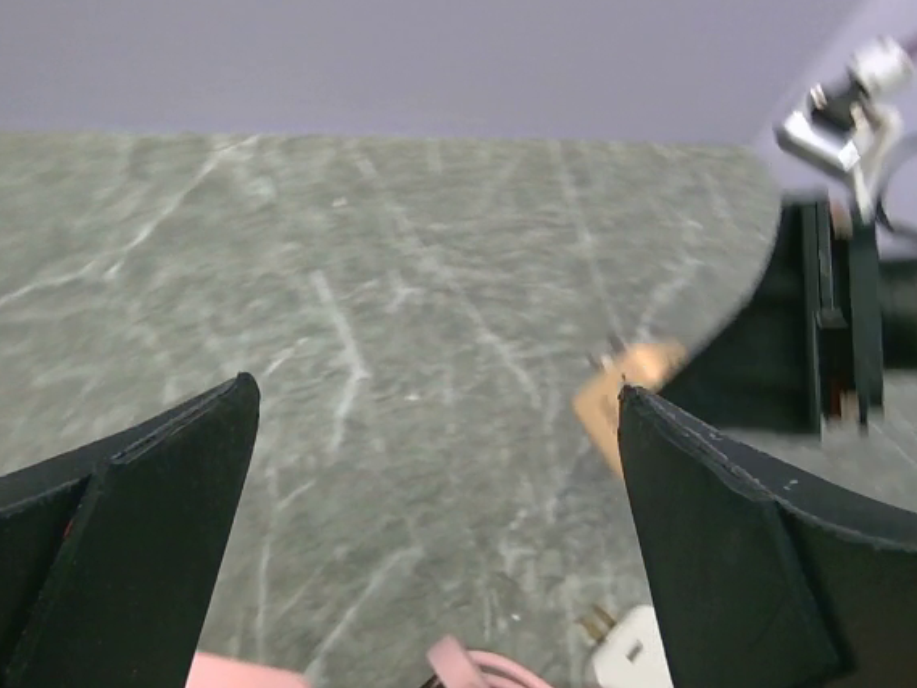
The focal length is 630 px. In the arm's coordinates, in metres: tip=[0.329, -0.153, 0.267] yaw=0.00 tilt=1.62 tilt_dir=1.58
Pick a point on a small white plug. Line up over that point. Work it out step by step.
Small white plug: pixel (629, 659)
Where the gripper would land: (303, 663)
Gap right in the image ≈ 0.184 m
Gap up in the image ≈ 0.014 m
Image right, in the arm's axes = (cos(yaw), sin(yaw)) = (cos(0.00), sin(0.00)) = (1.000, 0.000)
Image up, in the arm's axes = (-sin(yaw), cos(yaw)) = (0.000, 1.000)
Move = gap right × image right + gap up × image up = 0.184 × (1.000, 0.000) + 0.014 × (0.000, 1.000) = (0.184, 0.014) m
Target = tip + move = (0.329, -0.153) + (0.184, 0.014) = (0.513, -0.139) m
Distance to move = √(0.184² + 0.014²) = 0.185 m
Already lined up (within 0.02 m)? 0.185 ≥ 0.02, so no
